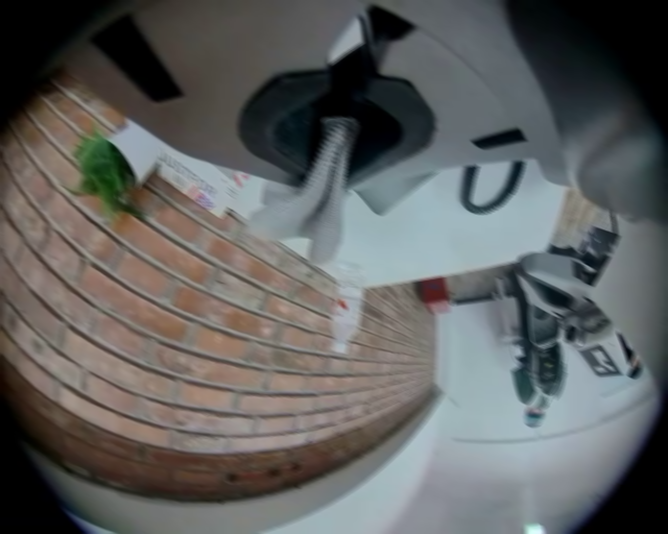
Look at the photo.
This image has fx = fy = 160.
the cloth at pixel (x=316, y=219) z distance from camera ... 105 mm
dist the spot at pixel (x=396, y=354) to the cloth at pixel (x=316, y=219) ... 974 mm
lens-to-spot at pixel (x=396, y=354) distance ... 821 mm
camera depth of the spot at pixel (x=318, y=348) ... 433 mm
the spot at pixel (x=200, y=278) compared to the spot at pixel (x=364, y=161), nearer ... the spot at pixel (x=364, y=161)
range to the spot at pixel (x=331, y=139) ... 72 mm
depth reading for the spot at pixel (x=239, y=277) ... 313 mm
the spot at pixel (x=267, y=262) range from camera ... 369 mm
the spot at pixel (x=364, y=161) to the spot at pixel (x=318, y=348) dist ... 469 mm
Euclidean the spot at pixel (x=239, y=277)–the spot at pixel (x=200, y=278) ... 80 mm
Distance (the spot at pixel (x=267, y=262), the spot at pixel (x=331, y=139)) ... 341 mm
